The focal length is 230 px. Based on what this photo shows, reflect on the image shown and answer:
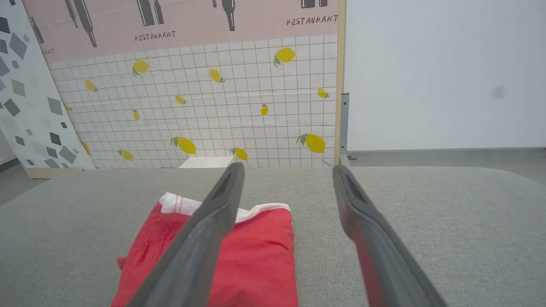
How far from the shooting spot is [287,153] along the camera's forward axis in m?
0.998

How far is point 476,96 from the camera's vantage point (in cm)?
92.6

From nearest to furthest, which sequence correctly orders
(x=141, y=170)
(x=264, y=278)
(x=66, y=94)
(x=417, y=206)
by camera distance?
(x=264, y=278) → (x=417, y=206) → (x=141, y=170) → (x=66, y=94)

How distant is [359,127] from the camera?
1.074 m

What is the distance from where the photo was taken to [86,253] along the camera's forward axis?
0.968 ft

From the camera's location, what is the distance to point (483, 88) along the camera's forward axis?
90.7 cm

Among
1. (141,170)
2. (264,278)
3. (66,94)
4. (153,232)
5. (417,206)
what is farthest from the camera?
(66,94)

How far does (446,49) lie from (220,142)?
40.65 inches

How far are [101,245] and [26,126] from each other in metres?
1.429

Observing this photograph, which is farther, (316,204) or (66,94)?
(66,94)

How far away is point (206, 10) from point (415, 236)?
0.917 meters

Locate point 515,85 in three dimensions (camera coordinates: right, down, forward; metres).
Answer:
(1.030, -0.290, 0.881)

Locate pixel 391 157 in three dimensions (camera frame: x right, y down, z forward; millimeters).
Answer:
(598, 20, 1116)

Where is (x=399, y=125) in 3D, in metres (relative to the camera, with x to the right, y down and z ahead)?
(0.592, -0.134, 1.036)

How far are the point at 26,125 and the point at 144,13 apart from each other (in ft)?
3.227

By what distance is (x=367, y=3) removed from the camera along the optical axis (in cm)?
84.7

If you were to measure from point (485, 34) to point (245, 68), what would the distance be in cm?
96.0

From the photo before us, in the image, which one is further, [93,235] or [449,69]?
[449,69]

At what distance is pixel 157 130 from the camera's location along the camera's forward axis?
1.064m

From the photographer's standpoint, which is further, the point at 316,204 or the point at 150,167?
the point at 150,167

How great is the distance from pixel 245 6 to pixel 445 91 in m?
0.899

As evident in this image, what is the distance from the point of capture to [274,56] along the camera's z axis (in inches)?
32.88

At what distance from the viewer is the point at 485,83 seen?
89.7cm
